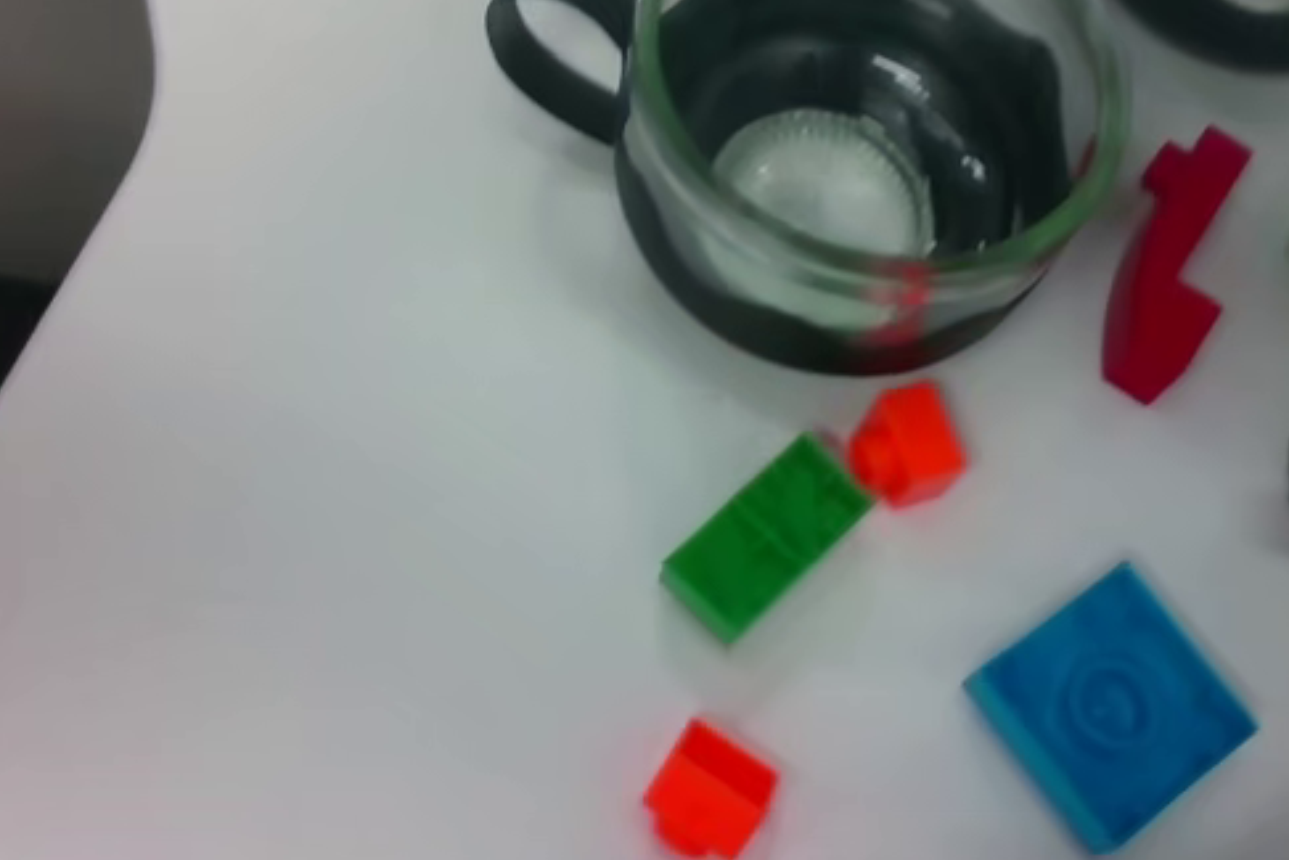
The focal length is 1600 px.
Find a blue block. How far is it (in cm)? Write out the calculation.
Position in the image: (1107, 705)
Endpoints: (1027, 775), (1192, 645)
Size in pixels = √((1192 - 1027)² + (775 - 645)²) = 210 px
True size ≈ 3.4 cm
Depth = focal length × true size / size in pixels = 1600 × 3.4 / 210 = 25.9 cm
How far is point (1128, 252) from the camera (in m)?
0.285
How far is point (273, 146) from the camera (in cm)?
26.9
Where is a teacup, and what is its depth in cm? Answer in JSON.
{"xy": [869, 144], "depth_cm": 28.3}
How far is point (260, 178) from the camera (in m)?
0.267
